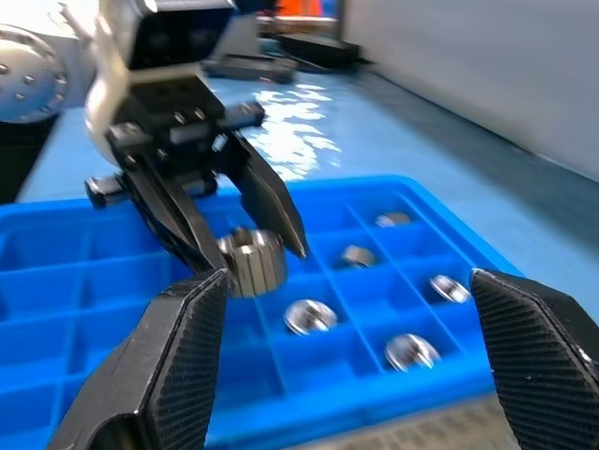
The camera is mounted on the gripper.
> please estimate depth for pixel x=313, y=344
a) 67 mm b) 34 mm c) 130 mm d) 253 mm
d
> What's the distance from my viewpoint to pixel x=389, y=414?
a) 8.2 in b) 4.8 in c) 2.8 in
a
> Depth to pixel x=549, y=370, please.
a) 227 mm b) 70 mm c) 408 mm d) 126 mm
b
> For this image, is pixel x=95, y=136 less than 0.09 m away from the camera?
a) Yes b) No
b
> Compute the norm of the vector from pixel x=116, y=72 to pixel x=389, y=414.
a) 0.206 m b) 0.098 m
a
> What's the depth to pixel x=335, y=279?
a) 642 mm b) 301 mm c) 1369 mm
b
